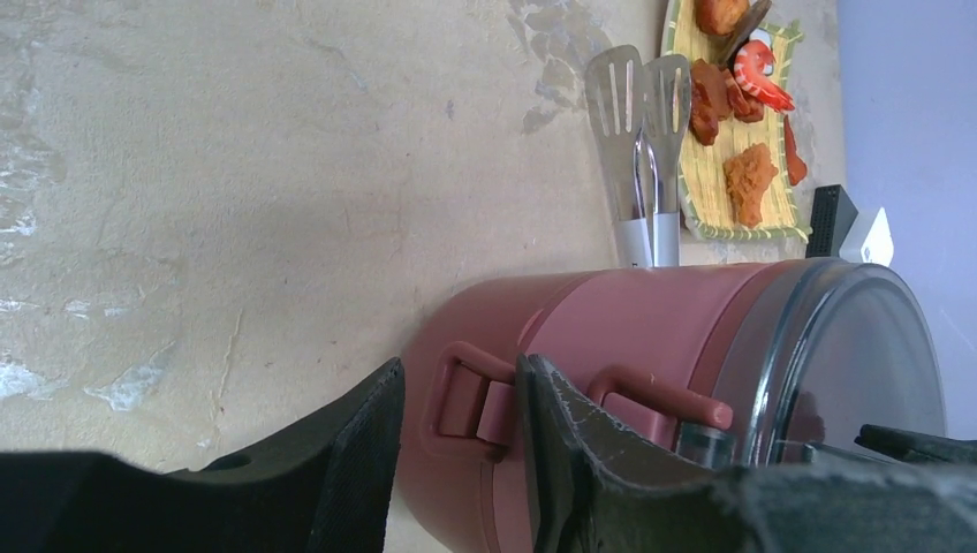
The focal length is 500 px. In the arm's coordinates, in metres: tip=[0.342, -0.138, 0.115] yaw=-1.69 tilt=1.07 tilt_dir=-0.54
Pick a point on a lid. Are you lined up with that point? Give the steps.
Lid: at (828, 371)
Spot straight below the gripper: (459, 361)
Offset right in the image ~ 0.056 m
Offset up in the image ~ 0.000 m
Image right, in the arm's axes = (cos(yaw), sin(yaw)) = (cos(-1.69), sin(-1.69)) = (-0.119, -0.993)
Image up, in the arm's axes = (-sin(yaw), cos(yaw)) = (0.993, -0.119)
Move = offset right * image right + offset up * image up = 0.056 * (-0.119, -0.993) + 0.000 * (0.993, -0.119) = (-0.007, -0.056) m
New position = tip + move = (0.342, -0.138) + (-0.007, -0.056) = (0.335, -0.194) m
Distance to move = sqrt((-0.007)**2 + (-0.056)**2) = 0.056 m
Lined up (within 0.02 m)? 0.056 >= 0.02, so no
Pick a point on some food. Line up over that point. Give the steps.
Food: at (748, 167)
Spot straight below the gripper: (459, 361)
Offset right in the image ~ 0.337 m
Offset up in the image ~ 0.146 m
Image right, in the arm's axes = (cos(yaw), sin(yaw)) = (cos(-1.69), sin(-1.69)) = (-0.119, -0.993)
Image up, in the arm's axes = (-sin(yaw), cos(yaw)) = (0.993, -0.119)
Move = offset right * image right + offset up * image up = 0.337 * (-0.119, -0.993) + 0.146 * (0.993, -0.119) = (0.105, -0.352) m
New position = tip + move = (0.342, -0.138) + (0.105, -0.352) = (0.447, -0.490) m
Distance to move = sqrt(0.105**2 + (-0.352)**2) = 0.367 m
Lined up already (within 0.02 m)? 0.367 >= 0.02, so no
